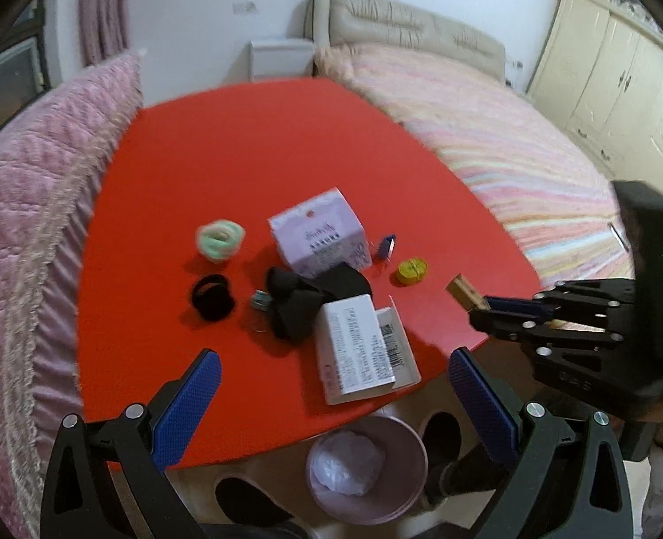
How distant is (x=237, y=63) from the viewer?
134.6 centimetres

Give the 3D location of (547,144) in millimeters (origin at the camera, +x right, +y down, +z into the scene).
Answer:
(1028, -608, 898)

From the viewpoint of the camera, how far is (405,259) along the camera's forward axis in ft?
0.886

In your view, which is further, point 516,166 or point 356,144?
point 516,166

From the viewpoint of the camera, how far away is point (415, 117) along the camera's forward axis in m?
0.671

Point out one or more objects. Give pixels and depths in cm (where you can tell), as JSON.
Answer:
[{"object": "pink trash bin", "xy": [368, 469], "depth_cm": 49.5}, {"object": "striped bed", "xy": [533, 154], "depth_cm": 72.8}, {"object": "pink quilted sofa", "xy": [31, 207]}, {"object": "purple box", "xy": [320, 238], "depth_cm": 21.0}, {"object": "black hair tie", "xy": [212, 297]}, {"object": "white box", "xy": [360, 349], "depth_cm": 17.0}]

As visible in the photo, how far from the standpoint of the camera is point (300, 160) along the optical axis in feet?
1.161

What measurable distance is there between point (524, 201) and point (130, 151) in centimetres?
80.3

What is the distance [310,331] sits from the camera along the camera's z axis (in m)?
0.197

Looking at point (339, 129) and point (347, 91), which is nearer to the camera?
point (339, 129)

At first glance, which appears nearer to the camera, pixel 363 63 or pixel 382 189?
pixel 382 189

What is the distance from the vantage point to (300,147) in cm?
37.5

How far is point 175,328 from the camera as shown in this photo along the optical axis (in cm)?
20.0

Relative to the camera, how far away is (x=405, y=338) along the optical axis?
0.186 meters

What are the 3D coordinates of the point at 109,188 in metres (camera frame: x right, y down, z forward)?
(-0.331, -0.123, 0.294)

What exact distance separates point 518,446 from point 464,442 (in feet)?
2.321

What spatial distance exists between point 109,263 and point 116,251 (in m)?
0.017

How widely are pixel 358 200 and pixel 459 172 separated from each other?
350 mm
